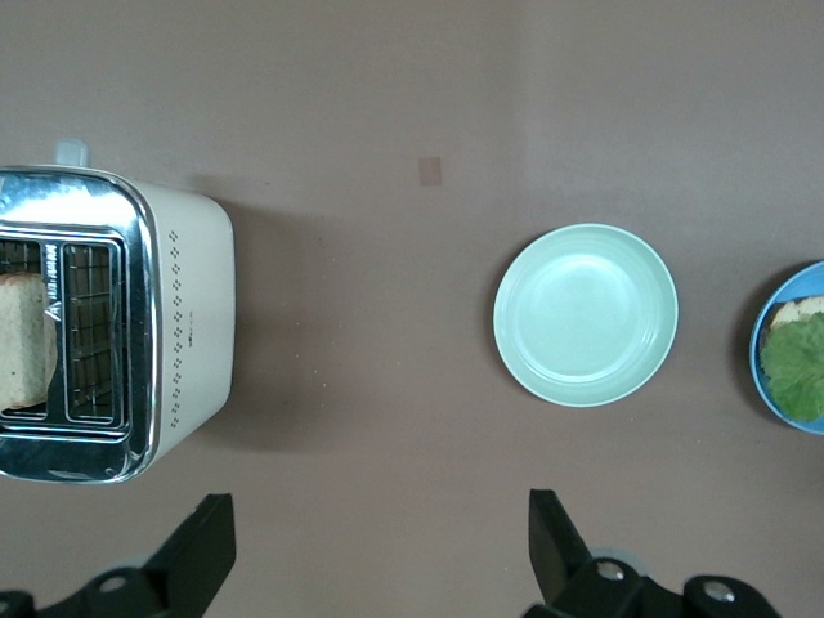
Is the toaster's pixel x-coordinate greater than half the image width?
no
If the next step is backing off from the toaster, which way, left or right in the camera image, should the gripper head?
right
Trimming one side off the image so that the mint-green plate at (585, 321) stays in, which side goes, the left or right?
left
